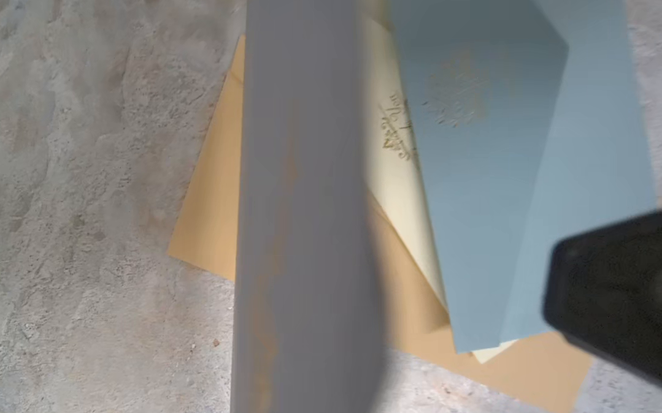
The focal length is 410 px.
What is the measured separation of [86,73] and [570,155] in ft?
0.78

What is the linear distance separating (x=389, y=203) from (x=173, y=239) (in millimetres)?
109

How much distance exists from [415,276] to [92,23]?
198 mm

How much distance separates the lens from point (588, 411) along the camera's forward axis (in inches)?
9.01

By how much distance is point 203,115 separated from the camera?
7.99 inches

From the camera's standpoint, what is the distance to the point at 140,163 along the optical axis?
195mm

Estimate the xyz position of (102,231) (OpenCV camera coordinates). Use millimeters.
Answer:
(-115, 11, 189)

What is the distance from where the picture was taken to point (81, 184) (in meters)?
0.19

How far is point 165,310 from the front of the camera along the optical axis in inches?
7.57

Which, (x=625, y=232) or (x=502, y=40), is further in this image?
(x=502, y=40)

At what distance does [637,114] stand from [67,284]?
28.7 centimetres

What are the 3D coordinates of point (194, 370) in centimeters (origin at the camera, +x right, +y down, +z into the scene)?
(-6.9, 7.8, 19.3)

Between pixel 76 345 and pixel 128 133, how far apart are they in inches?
4.15

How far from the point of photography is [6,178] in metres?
0.18

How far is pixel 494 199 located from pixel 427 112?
0.05m

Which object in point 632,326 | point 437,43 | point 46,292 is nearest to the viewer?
point 632,326

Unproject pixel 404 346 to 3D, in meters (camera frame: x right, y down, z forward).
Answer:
(0.035, 0.067, 0.214)

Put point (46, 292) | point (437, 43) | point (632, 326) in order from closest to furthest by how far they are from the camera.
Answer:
point (632, 326), point (46, 292), point (437, 43)

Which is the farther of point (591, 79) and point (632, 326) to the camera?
point (591, 79)

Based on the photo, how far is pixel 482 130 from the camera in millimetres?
225

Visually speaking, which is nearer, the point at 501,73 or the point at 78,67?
the point at 78,67

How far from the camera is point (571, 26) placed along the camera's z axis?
236 mm

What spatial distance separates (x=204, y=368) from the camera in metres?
0.19
